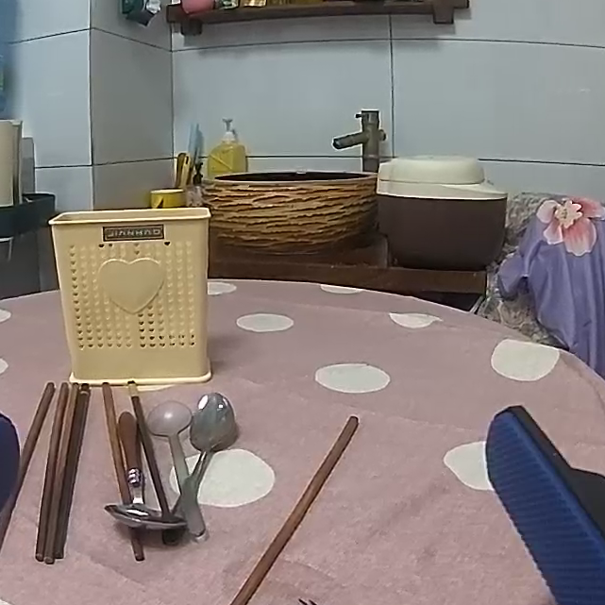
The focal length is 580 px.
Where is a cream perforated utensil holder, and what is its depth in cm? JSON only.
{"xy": [129, 265], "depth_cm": 49.5}
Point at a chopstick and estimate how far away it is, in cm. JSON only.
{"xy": [318, 478], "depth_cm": 35.5}
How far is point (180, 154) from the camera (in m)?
1.523
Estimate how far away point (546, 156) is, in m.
1.282
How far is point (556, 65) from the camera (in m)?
1.232
